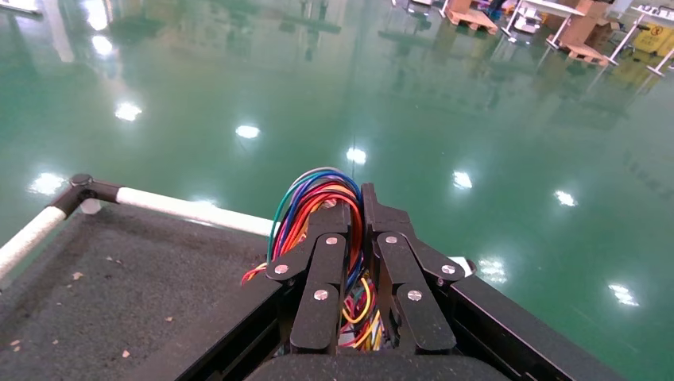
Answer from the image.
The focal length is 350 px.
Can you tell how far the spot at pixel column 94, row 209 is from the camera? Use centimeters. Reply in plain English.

The spot at pixel column 94, row 209 appears at a camera distance of 59.8 centimeters.

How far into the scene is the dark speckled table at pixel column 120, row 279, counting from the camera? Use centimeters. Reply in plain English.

Measured from the camera, the dark speckled table at pixel column 120, row 279 is 53.0 centimeters away.

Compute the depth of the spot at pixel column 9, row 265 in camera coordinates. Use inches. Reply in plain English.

From the lens, the spot at pixel column 9, row 265 is about 19.2 inches away.

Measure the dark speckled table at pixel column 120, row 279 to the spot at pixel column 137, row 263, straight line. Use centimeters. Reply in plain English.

The distance from the dark speckled table at pixel column 120, row 279 to the spot at pixel column 137, row 263 is 3.2 centimeters.

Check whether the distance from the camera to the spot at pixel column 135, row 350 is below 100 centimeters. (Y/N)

Y.

